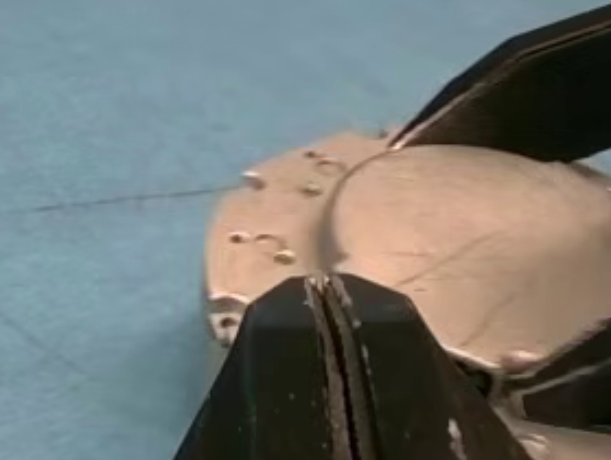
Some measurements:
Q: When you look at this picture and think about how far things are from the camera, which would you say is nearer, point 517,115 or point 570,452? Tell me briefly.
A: Looks like point 570,452.
